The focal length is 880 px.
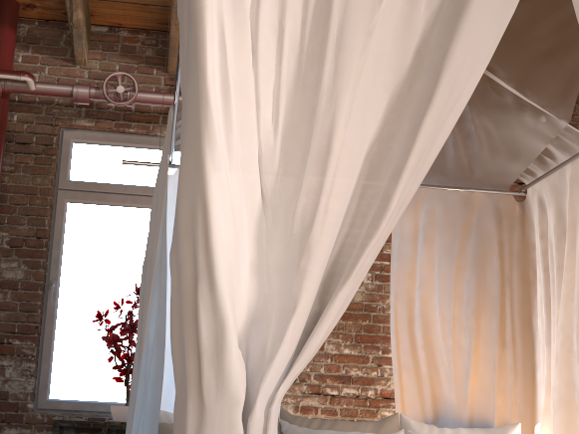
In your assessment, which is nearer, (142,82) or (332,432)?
(332,432)

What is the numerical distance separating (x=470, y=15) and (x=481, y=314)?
2495 mm

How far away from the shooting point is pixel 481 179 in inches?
175

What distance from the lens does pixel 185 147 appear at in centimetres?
204

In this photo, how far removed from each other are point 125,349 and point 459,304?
6.45 feet

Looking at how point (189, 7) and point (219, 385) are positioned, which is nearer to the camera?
point (219, 385)

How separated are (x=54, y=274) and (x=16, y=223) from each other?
0.39m

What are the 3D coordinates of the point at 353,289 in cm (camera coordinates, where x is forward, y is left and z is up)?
(202, -15, -17)

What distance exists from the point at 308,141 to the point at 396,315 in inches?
94.9

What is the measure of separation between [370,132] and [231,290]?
1.69ft

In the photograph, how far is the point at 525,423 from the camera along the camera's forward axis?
433cm

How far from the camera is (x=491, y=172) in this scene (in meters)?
4.37

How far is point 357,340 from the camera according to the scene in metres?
5.53

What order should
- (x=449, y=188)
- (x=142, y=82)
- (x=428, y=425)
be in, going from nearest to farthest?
(x=428, y=425) < (x=449, y=188) < (x=142, y=82)

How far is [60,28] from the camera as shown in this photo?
5700 millimetres

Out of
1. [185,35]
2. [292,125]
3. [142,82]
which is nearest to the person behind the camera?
[292,125]

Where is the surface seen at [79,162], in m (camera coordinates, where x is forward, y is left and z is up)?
(5.61, 1.35, 0.35)

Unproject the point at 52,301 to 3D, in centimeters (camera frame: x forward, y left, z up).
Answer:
(536, 146, -52)

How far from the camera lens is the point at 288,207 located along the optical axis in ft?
6.73

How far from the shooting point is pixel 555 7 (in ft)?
11.7

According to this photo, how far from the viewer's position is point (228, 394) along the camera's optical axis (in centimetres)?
186

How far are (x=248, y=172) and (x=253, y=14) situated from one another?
1.25ft
